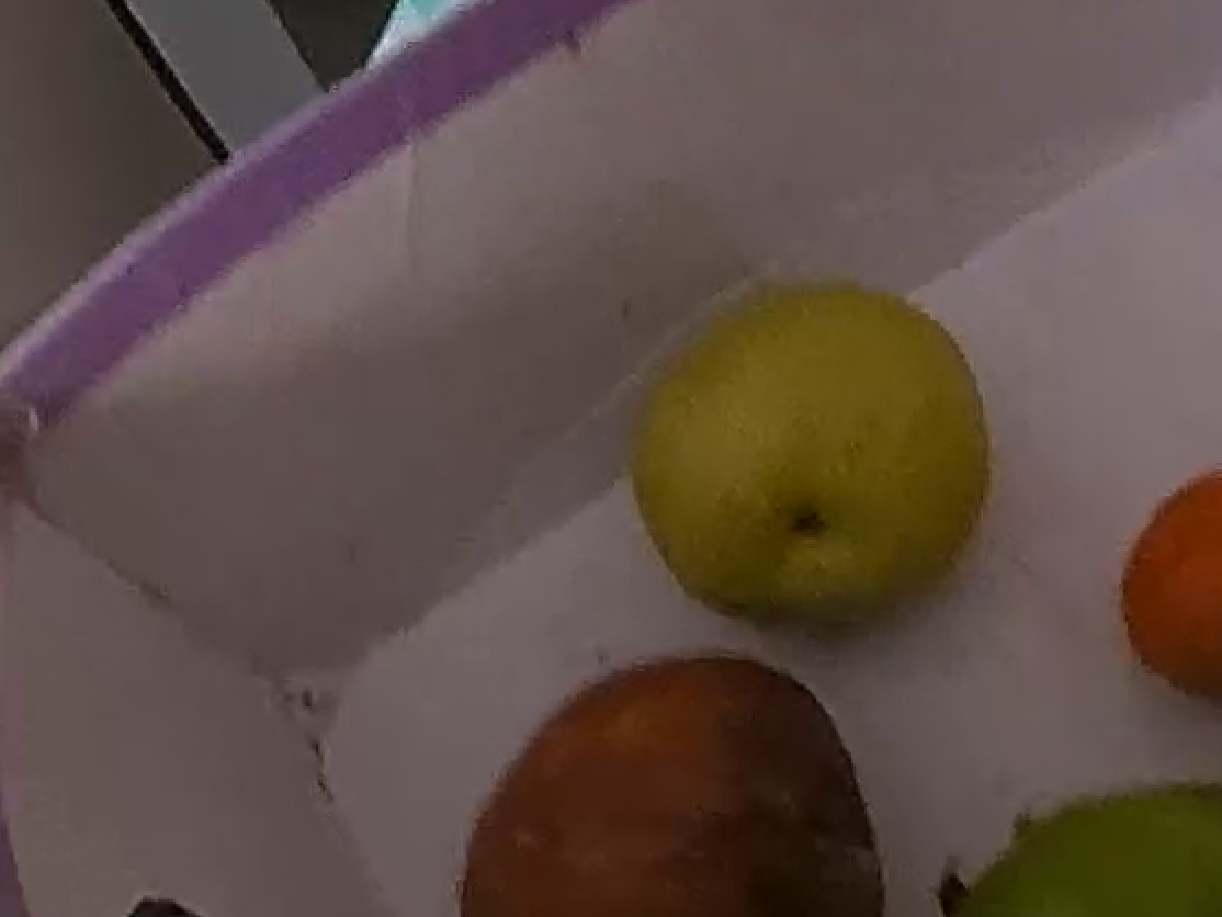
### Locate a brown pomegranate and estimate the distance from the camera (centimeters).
(672, 861), 18.3 centimeters

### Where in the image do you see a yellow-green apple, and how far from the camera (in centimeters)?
(808, 455), 21.8 centimeters

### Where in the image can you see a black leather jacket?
no black leather jacket in view

